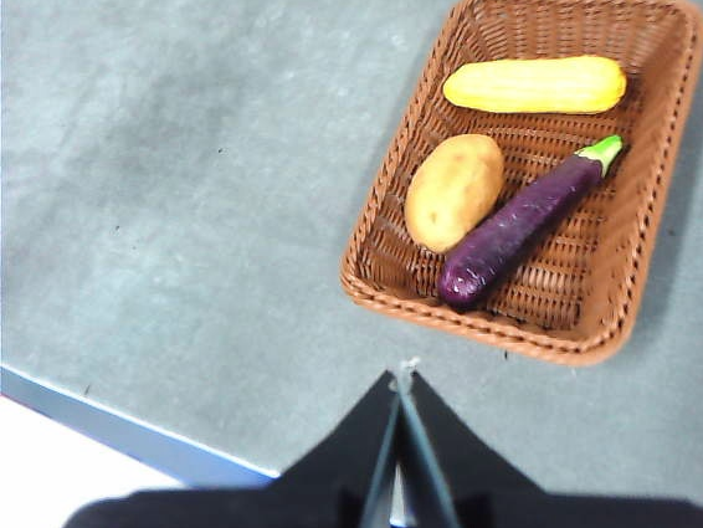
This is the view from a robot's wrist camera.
- Edge to edge, how wide is the purple eggplant?
- I'd put it at 3.3 centimeters.
- Which one is more in the foreground, the yellow corn cob or the basket?
- The closer one is the basket.
- For a two-finger grasp, how wide is the yellow corn cob?
- About 3.8 centimeters.
- Sanity check: how long is the purple eggplant really?
- I'd say 17.2 centimeters.
- Tell me the distance from the viewpoint to the tan potato.
- About 38.3 centimeters.
- What's the z-distance of the purple eggplant from the camera?
- Maybe 38.3 centimeters.
